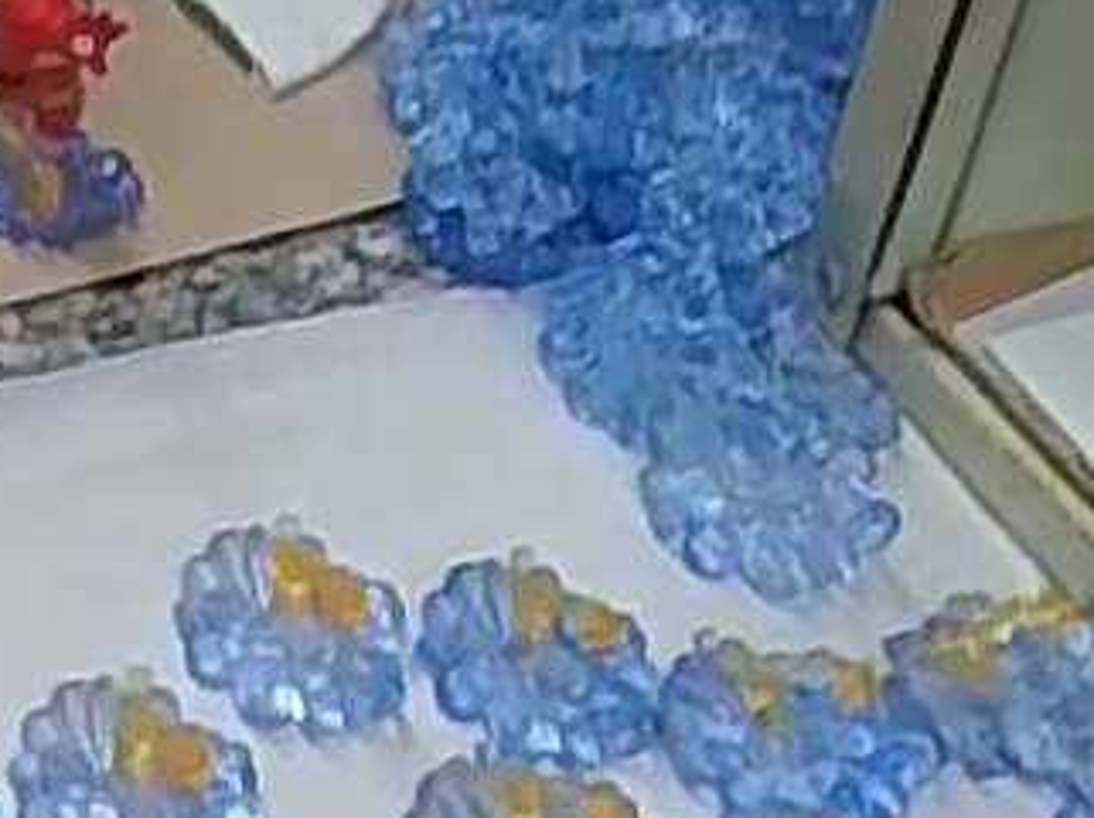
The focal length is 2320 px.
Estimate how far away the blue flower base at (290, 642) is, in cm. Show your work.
Opposite edges: (176, 629), (405, 629)
True span: about 3.3 cm
Apparent span = 405 - 176 = 229 px
Distance = focal length * true span / apparent span = 2320 * 3.3 / 229 = 33.4 cm
